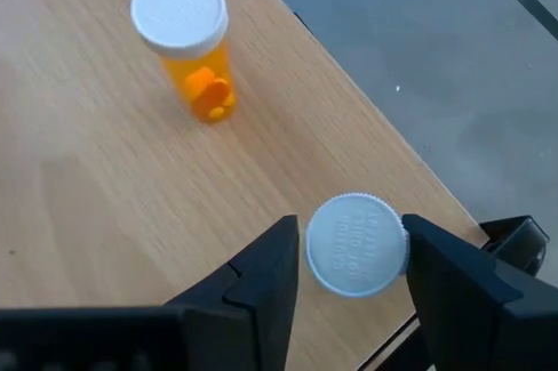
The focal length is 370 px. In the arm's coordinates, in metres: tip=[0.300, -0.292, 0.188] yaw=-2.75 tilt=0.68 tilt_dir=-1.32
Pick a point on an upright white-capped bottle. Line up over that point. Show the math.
Upright white-capped bottle: at (356, 244)
Going straight down, the gripper lands at: (356, 229)
Gap right in the picture ~ -0.003 m
Gap up in the picture ~ -0.005 m
Picture right, in the arm's axes = (cos(yaw), sin(yaw)) = (cos(-2.75), sin(-2.75)) = (-0.924, -0.382)
Picture up, in the arm's axes = (-sin(yaw), cos(yaw)) = (0.382, -0.924)
Move = gap right * picture right + gap up * picture up = -0.003 * (-0.924, -0.382) + (-0.005) * (0.382, -0.924) = (0.001, 0.006) m
Goal = tip + move = (0.300, -0.292) + (0.001, 0.006) = (0.301, -0.286) m
Distance to move = sqrt(0.001**2 + 0.006**2) = 0.006 m
Lined up already (within 0.02 m)? 0.006 < 0.02, so yes
